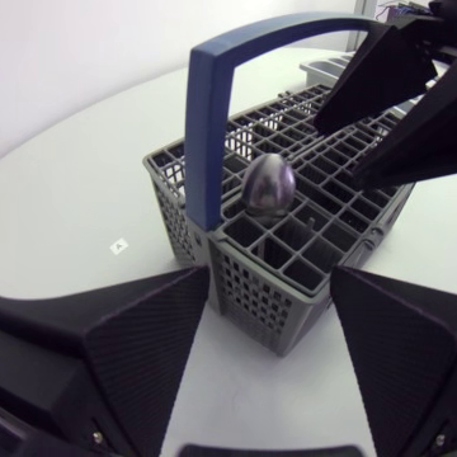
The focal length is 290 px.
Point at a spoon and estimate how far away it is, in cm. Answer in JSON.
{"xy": [269, 185], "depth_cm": 14.7}
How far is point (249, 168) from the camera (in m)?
0.154
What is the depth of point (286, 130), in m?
0.221
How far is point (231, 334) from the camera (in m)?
0.221
